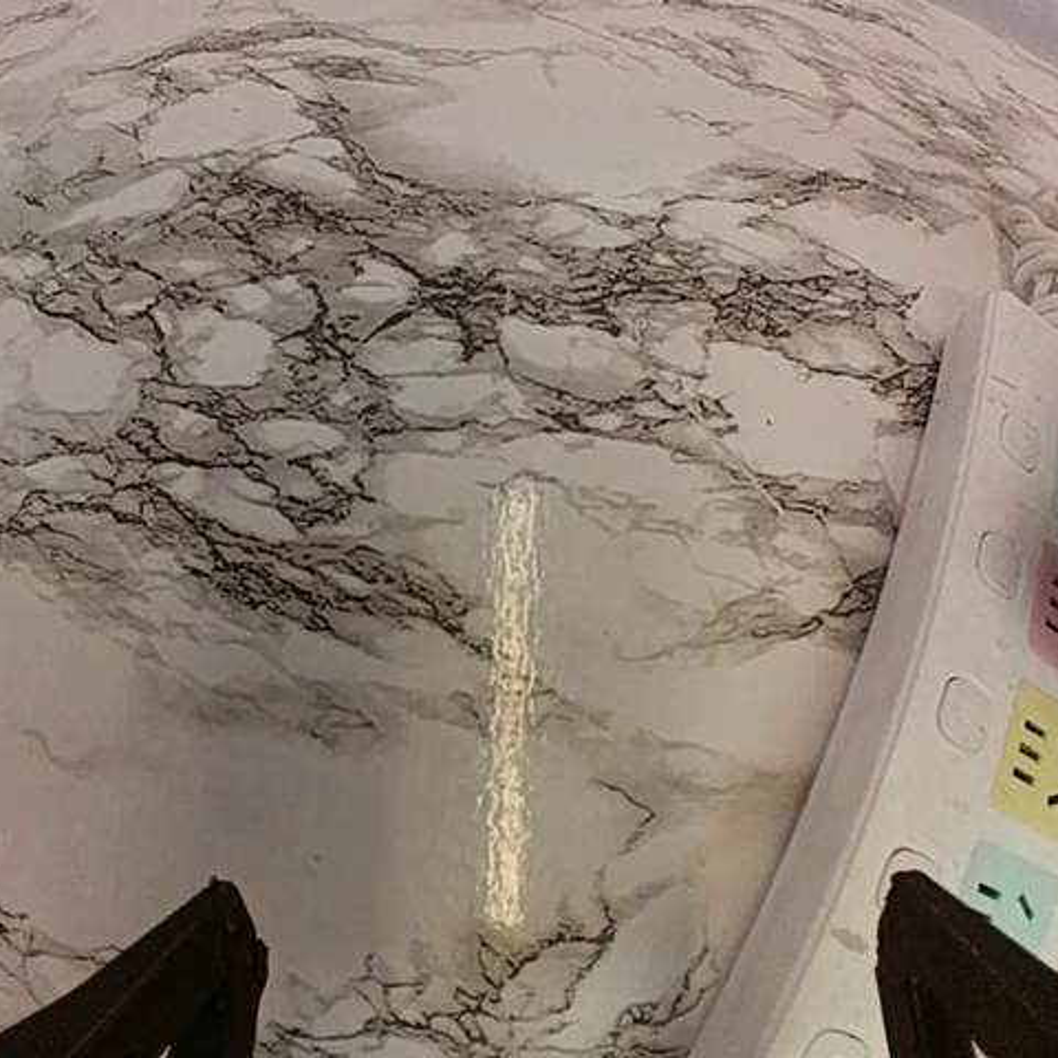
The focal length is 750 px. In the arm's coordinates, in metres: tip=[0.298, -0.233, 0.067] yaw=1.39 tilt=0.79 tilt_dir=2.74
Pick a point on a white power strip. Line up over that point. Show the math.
White power strip: pixel (966, 770)
Going straight down, the gripper lands at: (509, 883)
Gap right in the image ≈ 0.099 m
Gap up in the image ≈ 0.018 m
Image right, in the arm's axes = (cos(yaw), sin(yaw)) = (cos(1.39), sin(1.39)) = (0.180, 0.984)
Image up, in the arm's axes = (-sin(yaw), cos(yaw)) = (-0.984, 0.180)
Move = gap right × image right + gap up × image up = 0.099 × (0.180, 0.984) + 0.018 × (-0.984, 0.180) = (0.000, 0.101) m
New position = tip + move = (0.298, -0.233) + (0.000, 0.101) = (0.298, -0.132) m
Distance to move = √(0.000² + 0.101²) = 0.101 m
Already lined up (within 0.02 m)? 0.101 ≥ 0.02, so no
